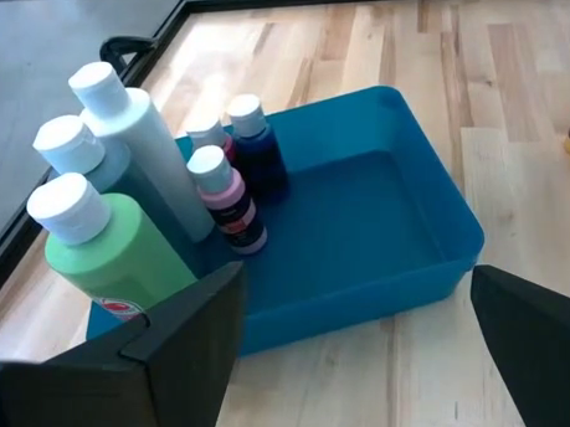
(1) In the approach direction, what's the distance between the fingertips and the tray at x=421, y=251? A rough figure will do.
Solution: It's 8 inches.
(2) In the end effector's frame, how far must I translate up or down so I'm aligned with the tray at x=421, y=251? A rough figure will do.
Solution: It's 3 inches down in the gripper's frame.
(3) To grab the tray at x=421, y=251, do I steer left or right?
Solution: That's right.
